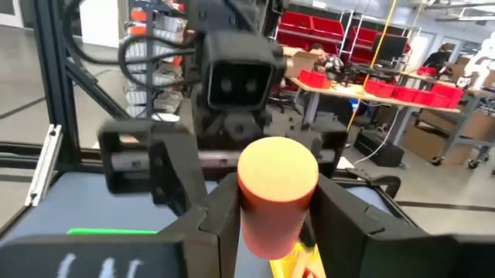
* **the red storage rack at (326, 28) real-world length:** 55.2 centimeters
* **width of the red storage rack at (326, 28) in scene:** 28.9 centimeters
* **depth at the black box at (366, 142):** 308.4 centimeters
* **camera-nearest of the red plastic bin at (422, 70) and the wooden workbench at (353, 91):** the wooden workbench
